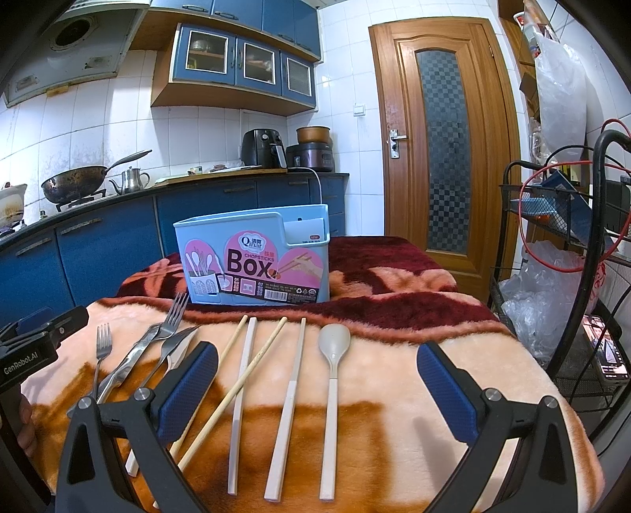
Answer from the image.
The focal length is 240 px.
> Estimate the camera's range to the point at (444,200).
121.2 centimetres
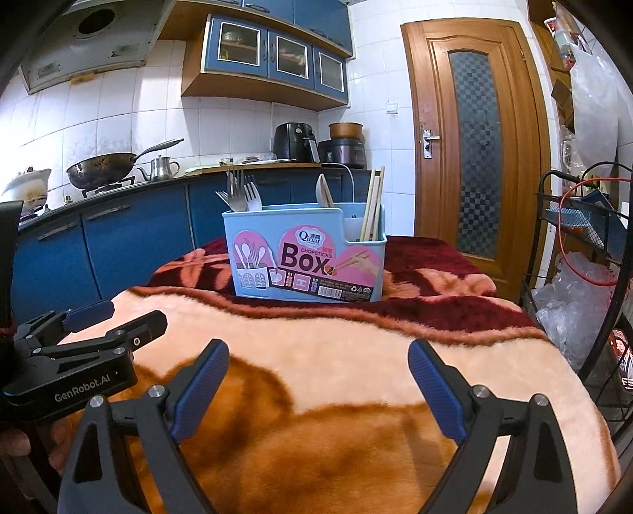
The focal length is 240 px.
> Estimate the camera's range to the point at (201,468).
9.3 centimetres
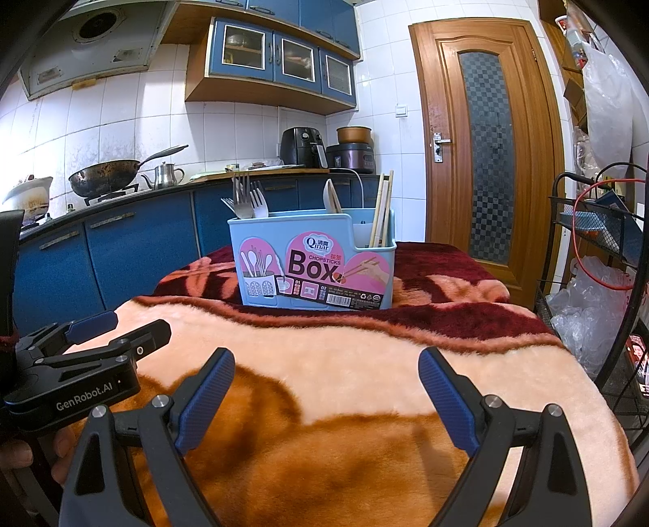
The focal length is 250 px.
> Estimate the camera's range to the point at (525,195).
95.8 centimetres
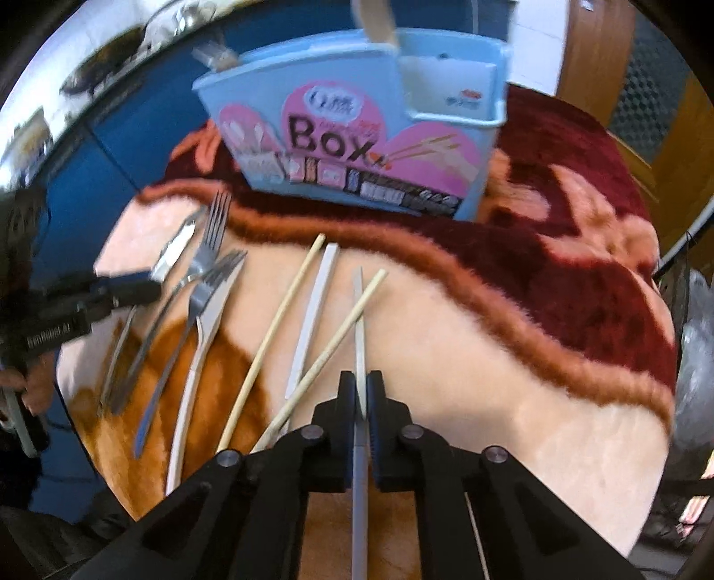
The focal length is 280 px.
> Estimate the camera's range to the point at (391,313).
13.9 centimetres
